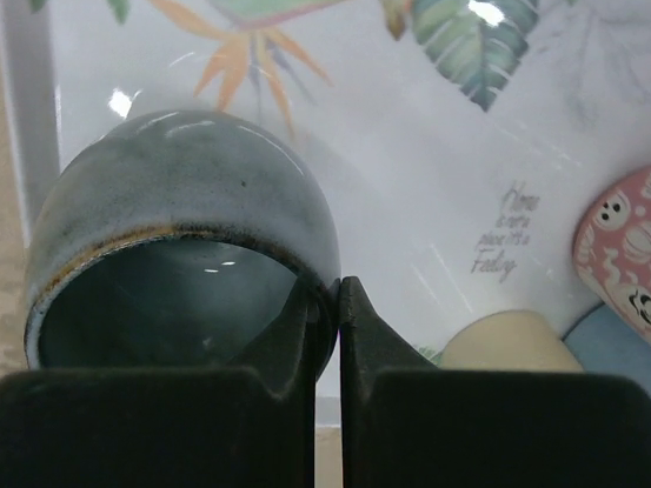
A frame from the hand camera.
**Question:** Estimate the true distance between the slate cup @ (184, 201) and the leaf-patterned tray @ (419, 159).
**Answer:** 138 mm

**Question:** Depth to the slate cup @ (184, 201), please.
**Answer:** 111 mm

**Question:** Work out how far the surface at (73, 308) is from the camera's viewpoint.
**Answer:** 143 mm

**Question:** Check the photo: how much farther is the surface at (445, 308) than the surface at (25, 209)?
**Answer:** 86 mm

**Question:** Does the gap between the lens and the leaf-patterned tray @ (419, 159) exceed 110 mm? True or false?
**Answer:** true

**Question:** From the camera's point of view, which is nearer: the surface at (39, 64) or the surface at (538, 52)?
**Answer:** the surface at (39, 64)

**Question:** distance camera the surface at (403, 387)
**Answer:** 34 mm

**Question:** How much distance separates the camera from the surface at (256, 289)?
**Answer:** 181 mm

